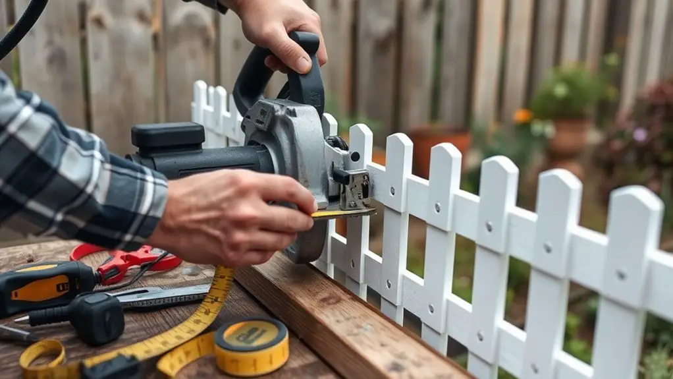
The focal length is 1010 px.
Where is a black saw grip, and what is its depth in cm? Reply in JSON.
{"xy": [296, 80], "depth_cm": 127.7}
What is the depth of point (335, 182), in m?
1.229
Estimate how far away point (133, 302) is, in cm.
124.2
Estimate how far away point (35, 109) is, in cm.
102.0
